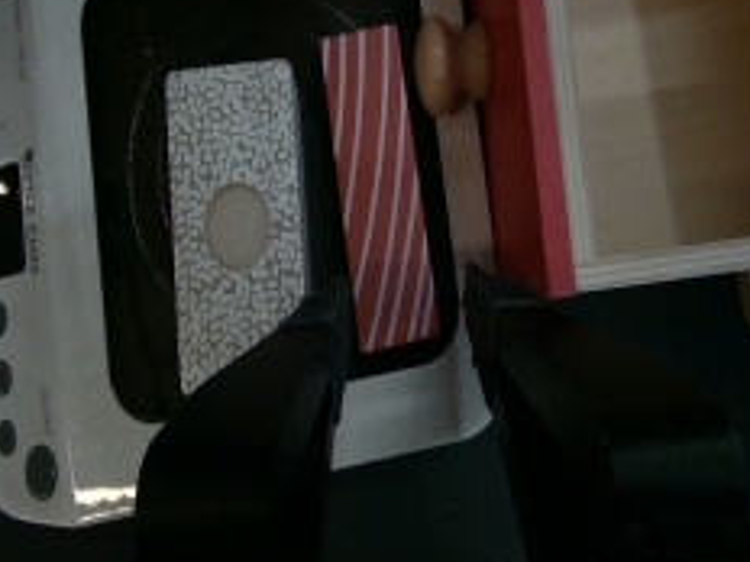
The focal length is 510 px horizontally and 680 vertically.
| the flat red-and-white striped rectangular strip at (x=379, y=188) est. width (millimeters) | 25 |
| estimated 3D distance, the red-sided open wooden box at (x=648, y=69) to the white toy stove at (x=82, y=214) (millimeters) | 213 |
| d(the small round tan wooden knob at (x=450, y=59), the flat red-and-white striped rectangular strip at (x=379, y=188)) (millimeters) | 38 |
| depth order the flat red-and-white striped rectangular strip at (x=379, y=188) vs the red-sided open wooden box at (x=648, y=69) - farther | red-sided open wooden box |
| depth of the small round tan wooden knob at (x=450, y=59) (millimeters) | 159 |
